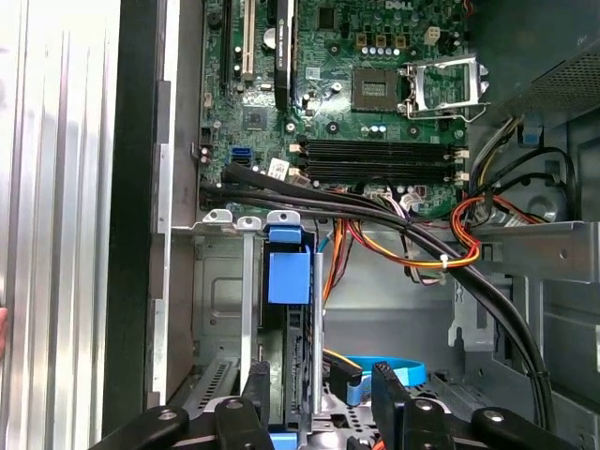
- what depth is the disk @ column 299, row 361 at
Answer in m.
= 0.196
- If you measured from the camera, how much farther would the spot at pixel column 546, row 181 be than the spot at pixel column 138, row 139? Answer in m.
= 0.179
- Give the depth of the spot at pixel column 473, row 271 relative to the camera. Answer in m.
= 0.253
